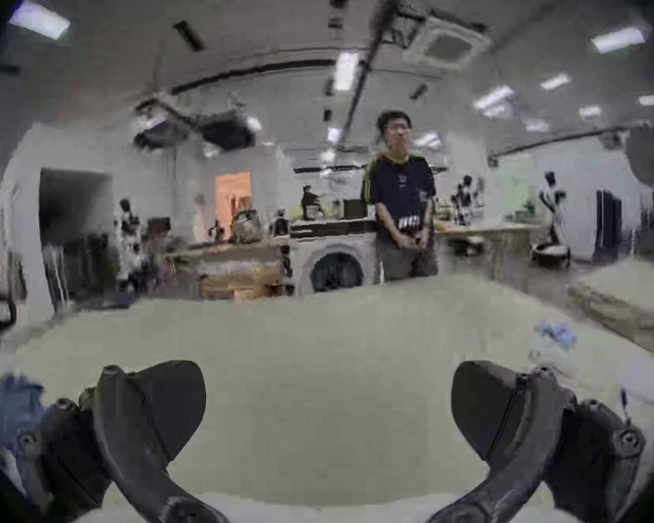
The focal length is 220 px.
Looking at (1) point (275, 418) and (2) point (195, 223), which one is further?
(2) point (195, 223)

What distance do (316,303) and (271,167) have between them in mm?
5966

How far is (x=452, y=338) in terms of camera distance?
46.6 centimetres

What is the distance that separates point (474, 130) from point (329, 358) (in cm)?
746.3

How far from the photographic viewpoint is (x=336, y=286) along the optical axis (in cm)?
154.9

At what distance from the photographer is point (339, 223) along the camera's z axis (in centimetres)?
137.7

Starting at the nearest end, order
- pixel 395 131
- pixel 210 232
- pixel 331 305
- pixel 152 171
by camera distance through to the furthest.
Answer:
1. pixel 331 305
2. pixel 395 131
3. pixel 210 232
4. pixel 152 171

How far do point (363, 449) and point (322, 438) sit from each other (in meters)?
0.066

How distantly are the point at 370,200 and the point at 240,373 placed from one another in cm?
118.3

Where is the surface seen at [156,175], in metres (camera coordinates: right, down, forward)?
(-4.599, -2.289, 4.536)

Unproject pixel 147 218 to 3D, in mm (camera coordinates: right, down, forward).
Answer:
(-4429, -1022, 4227)

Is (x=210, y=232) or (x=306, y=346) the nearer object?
(x=306, y=346)

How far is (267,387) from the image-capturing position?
1.288ft

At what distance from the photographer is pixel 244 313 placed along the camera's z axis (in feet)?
2.611

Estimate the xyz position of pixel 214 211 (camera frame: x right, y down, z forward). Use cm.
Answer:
(-334.5, -146.0, 595.9)

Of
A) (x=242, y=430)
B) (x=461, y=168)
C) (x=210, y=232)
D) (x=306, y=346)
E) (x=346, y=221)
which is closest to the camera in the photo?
(x=242, y=430)

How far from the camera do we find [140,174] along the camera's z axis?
3.942m

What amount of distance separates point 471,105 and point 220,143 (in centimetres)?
739.0

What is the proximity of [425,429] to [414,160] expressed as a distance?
137.8 cm

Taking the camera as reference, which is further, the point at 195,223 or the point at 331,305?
the point at 195,223

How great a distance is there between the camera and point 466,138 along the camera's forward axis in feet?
16.414

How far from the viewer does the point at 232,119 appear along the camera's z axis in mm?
4111

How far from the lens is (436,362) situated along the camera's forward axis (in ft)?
1.310
